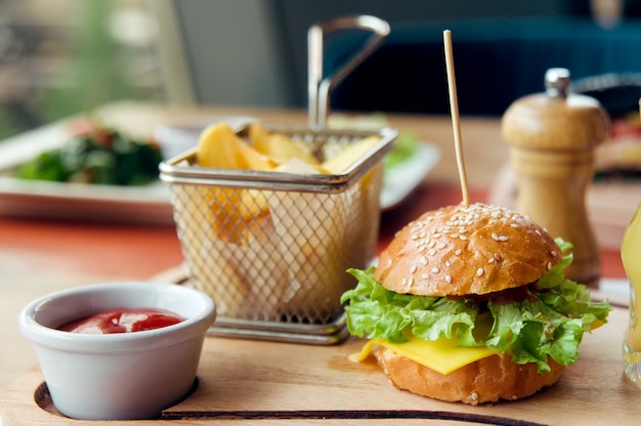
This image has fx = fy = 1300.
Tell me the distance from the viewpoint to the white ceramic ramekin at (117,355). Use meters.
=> Roughly 0.529 m.
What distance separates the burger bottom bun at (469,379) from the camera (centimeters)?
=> Roughly 54.1 cm.
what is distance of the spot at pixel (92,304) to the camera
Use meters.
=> Roughly 0.583 m.
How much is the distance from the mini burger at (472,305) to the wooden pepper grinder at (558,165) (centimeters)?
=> Roughly 12.9 cm.
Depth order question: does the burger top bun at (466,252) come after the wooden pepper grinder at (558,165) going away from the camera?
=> No.
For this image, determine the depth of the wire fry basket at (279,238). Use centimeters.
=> Roughly 61.0 cm.
